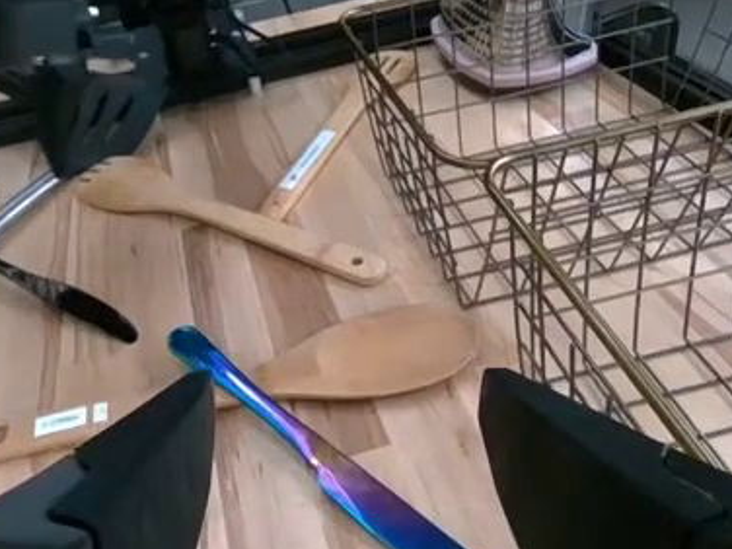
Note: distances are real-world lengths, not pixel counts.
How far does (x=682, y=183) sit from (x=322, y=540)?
1.132 feet

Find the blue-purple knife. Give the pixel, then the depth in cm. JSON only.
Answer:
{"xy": [333, 489], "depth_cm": 29.3}

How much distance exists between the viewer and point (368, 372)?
343 mm

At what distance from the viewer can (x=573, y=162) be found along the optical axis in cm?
49.1

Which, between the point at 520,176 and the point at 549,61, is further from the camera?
the point at 549,61

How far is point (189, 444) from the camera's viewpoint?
8.4cm

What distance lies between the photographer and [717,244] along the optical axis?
1.341ft

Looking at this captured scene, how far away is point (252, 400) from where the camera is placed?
12.81 inches

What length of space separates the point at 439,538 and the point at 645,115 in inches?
15.67

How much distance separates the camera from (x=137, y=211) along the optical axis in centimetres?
48.5

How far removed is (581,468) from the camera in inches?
3.07

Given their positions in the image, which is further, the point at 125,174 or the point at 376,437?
the point at 125,174

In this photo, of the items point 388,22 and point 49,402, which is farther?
point 388,22

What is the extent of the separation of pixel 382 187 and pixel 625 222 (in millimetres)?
169

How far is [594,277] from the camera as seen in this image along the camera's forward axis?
397 millimetres

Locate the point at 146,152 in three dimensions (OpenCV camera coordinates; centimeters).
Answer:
(-20.1, -11.2, 56.2)

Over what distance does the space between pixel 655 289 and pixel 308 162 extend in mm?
269

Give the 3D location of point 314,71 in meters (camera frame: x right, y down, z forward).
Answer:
(-0.055, -0.210, 0.655)
